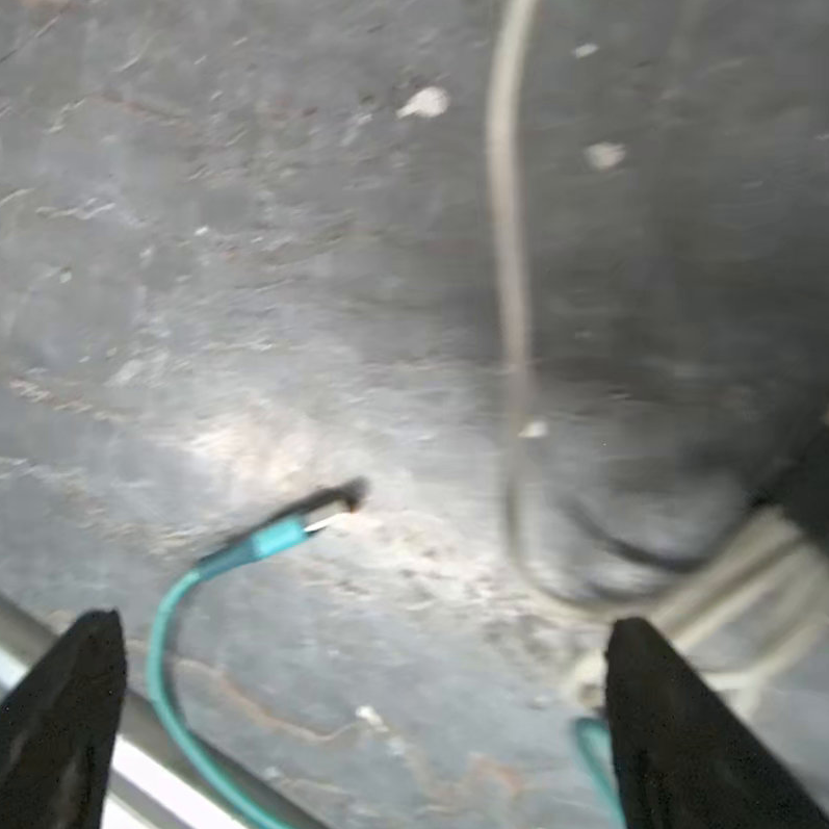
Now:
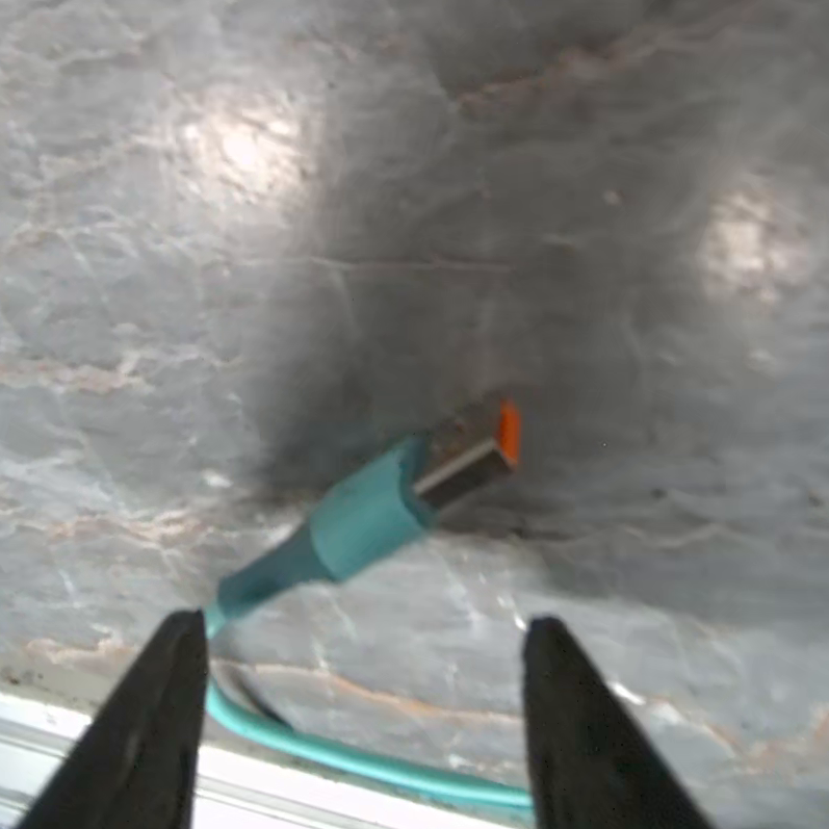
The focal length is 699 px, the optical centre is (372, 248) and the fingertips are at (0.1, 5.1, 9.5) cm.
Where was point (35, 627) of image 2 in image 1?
[64, 600]
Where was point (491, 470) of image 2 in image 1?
[336, 541]
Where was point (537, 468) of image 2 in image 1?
[357, 545]
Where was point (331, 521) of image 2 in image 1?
[260, 553]
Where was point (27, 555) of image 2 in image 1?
[89, 544]
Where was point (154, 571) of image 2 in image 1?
[155, 570]
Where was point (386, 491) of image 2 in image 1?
[289, 541]
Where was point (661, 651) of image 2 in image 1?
[399, 690]
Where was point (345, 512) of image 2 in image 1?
[268, 549]
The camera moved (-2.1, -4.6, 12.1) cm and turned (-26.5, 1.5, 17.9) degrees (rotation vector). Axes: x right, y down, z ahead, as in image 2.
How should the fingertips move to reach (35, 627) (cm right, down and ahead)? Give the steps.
Same point in image 1: (64, 600)
Lens distortion: small
Without the rotation = (64, 600) rotated by (26.5, -1.5, -17.9) degrees = (146, 325)
Disparity in y = 325 - 627 = -302 px
Pixels from centre = 325 - 248 = 77 px
Depth = (focal length * move down - pixels from centre * move ahead) / disparity = (699 * (-4.6) - 77 * 12.1) / (-302) = (-3215.4 - 931.7) / (-302) = -4147.1 / (-302) = 13.7 cm
Right of the camera ~ -6.6 cm
Down from the camera ~ 6.9 cm
From the fingertips = (right, down, depth) - fingertips = (-6.6, 6.9, 13.7) - (0.1, 5.1, 9.5) = (-6.7, 1.8, 4.2) cm
Between the fingers? no
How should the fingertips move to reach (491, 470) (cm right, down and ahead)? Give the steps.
Same point in image 1: (336, 541)
Lens distortion: small, but non-square pixels can throw off triangulation
Estimated depth ~ 8.7 cm
Right of the camera ~ 1.5 cm
Down from the camera ~ 2.6 cm
From the fingertips = (right, down, depth) - fingertips = (1.5, 2.6, 8.7) - (0.1, 5.1, 9.5) = (1.4, -2.5, -0.8) cm
Between the fingers? no
